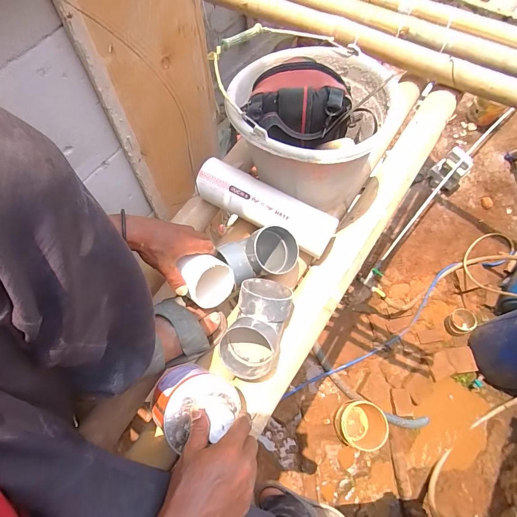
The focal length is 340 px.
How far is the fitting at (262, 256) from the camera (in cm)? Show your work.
Edges: (216, 255), (298, 255)
True size ≈ 14.1 cm
Size in the image = 298 − 216 = 82 px
Depth = focal length × true size ÷ size in the image = 340 × 14.1 ÷ 82 = 58.5 cm
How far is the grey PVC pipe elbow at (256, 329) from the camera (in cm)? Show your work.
Edges: (272, 281), (239, 379)
True size ≈ 15.9 cm
Size in the image = √((272 − 239)² + (379 − 281)²) = 103 px
Depth = focal length × true size ÷ size in the image = 340 × 15.9 ÷ 103 = 52.5 cm
